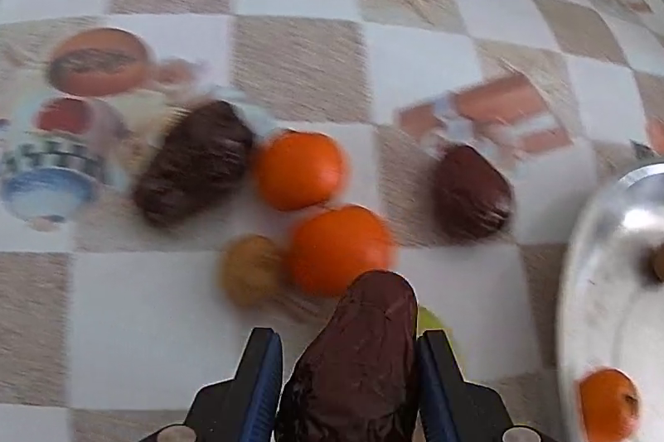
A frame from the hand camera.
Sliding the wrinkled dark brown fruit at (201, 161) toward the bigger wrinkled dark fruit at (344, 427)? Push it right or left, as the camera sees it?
right
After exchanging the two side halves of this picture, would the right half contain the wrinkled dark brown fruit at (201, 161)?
yes
